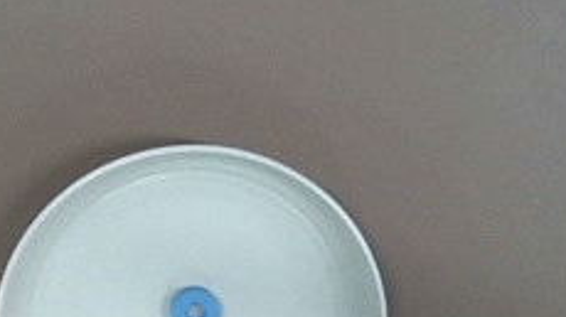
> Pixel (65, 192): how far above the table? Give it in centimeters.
It's 2.5 centimeters up.
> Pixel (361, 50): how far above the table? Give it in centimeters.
Its height is 0.0 centimeters.
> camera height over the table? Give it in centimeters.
It's 47.7 centimeters up.
